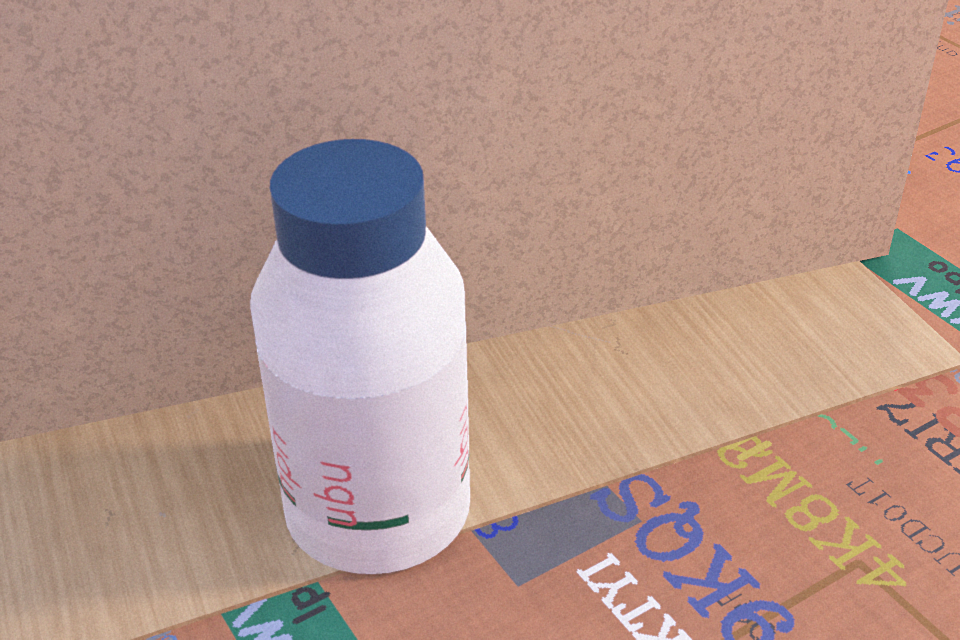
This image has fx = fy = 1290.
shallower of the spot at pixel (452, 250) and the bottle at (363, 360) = The bottle at (363, 360).
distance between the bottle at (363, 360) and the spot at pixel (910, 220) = 0.218 m.
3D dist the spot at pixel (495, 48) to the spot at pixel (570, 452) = 0.101 m.
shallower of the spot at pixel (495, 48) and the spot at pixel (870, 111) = The spot at pixel (495, 48).
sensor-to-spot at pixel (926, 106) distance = 0.451 m.
